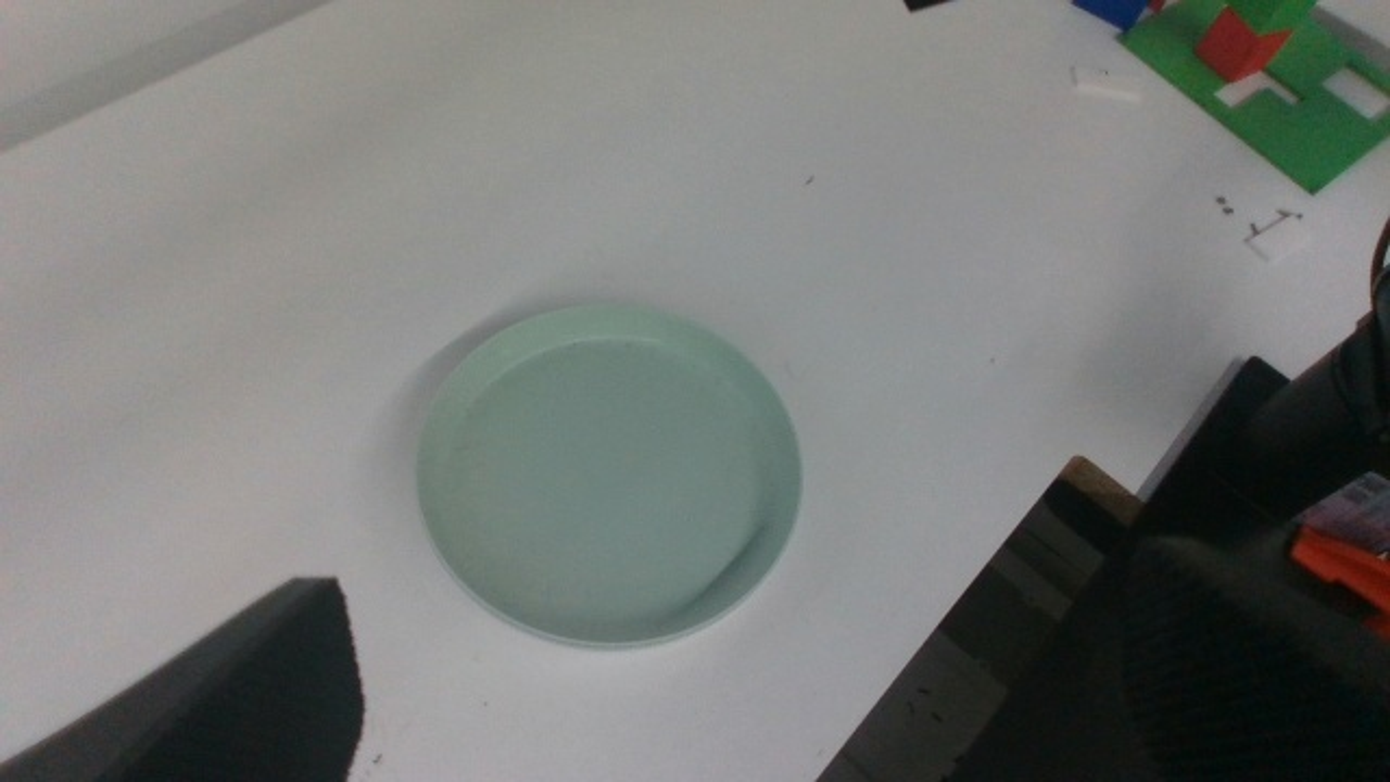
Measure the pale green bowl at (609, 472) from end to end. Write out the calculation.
Real size ≈ 19.0 cm
Endpoints: (418, 473), (798, 473)
Size in pixels = 798 − 418 = 380 px
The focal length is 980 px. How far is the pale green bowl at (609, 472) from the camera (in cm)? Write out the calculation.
Distance = focal length × real size / size in pixels = 980 × 19.0 / 380 = 49.0 cm
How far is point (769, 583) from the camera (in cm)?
48.9
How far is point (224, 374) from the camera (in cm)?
49.7
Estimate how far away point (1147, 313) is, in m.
0.627
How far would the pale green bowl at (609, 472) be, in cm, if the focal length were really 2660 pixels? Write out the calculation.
Distance = focal length × real size / size in pixels = 2660 × 19.0 / 380 = 133.0 cm
